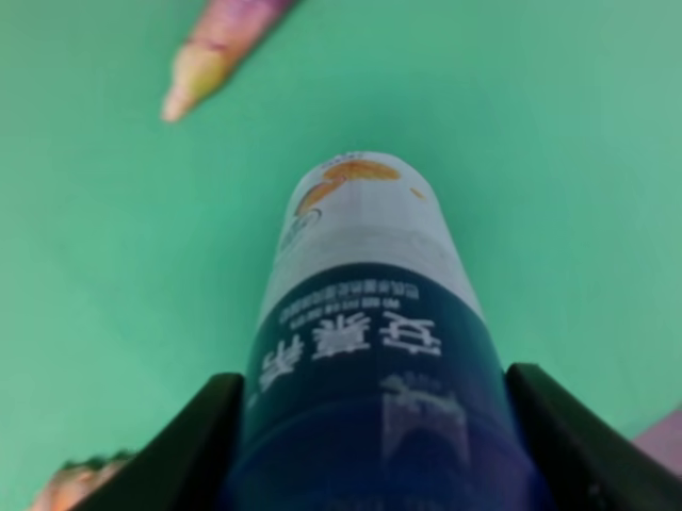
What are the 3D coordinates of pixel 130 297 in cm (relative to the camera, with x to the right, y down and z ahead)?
(-11.7, 2.1, 35.0)

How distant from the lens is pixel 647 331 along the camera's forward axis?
541 mm

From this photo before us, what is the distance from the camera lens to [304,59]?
38.8cm

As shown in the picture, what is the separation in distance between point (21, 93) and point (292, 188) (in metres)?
0.15

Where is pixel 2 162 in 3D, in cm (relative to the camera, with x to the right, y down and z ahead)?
(-16.8, -4.7, 31.9)

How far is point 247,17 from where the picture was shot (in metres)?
0.34

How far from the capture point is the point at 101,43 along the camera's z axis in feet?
1.10

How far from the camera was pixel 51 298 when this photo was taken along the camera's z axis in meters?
0.33

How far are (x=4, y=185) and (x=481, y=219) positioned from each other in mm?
295

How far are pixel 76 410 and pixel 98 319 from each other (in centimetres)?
4.8

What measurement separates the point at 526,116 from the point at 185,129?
245mm

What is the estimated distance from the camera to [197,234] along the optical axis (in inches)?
14.37

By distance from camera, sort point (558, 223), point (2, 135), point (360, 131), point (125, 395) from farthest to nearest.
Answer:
point (558, 223) → point (360, 131) → point (125, 395) → point (2, 135)

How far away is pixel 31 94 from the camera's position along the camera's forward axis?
32.3 cm

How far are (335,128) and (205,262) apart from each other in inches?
4.54

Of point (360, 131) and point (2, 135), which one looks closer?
point (2, 135)

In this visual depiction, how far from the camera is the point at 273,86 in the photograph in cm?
38.0

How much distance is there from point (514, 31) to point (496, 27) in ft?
0.05

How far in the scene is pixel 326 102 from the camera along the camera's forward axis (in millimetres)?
396

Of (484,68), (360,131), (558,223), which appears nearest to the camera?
(360,131)

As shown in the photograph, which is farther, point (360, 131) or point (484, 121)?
point (484, 121)

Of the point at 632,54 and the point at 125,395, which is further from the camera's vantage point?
the point at 632,54

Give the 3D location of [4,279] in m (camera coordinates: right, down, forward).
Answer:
(-0.169, 0.010, 0.322)
